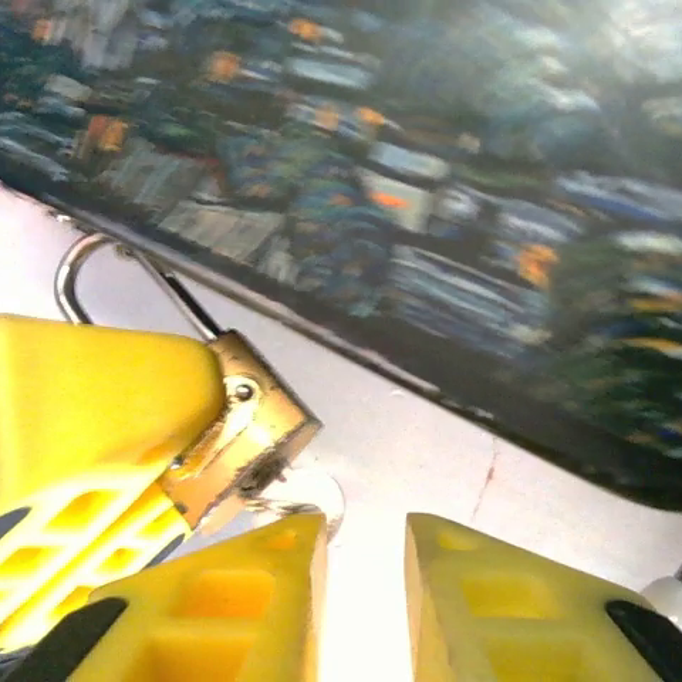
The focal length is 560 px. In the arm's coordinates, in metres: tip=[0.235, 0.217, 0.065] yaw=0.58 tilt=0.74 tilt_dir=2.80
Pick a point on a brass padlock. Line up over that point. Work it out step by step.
Brass padlock: at (245, 421)
Going straight down, the gripper lands at: (470, 493)
Error right in the picture ≈ -0.022 m
Error up in the picture ≈ 0.019 m
Picture right, in the arm's axes = (cos(yaw), sin(yaw)) = (cos(0.58), sin(0.58)) = (0.836, 0.548)
Picture up, in the arm's axes = (-sin(yaw), cos(yaw)) = (-0.548, 0.836)
Move = error right · picture right + error up · picture up = -0.022 · (0.836, 0.548) + 0.019 · (-0.548, 0.836) = (-0.029, 0.004) m
Goal = tip + move = (0.235, 0.217) + (-0.029, 0.004) = (0.206, 0.221) m
Distance to move = √((-0.029)² + 0.004²) = 0.029 m
Lined up before the move (within 0.02 m)? 0.029 ≥ 0.02, so no
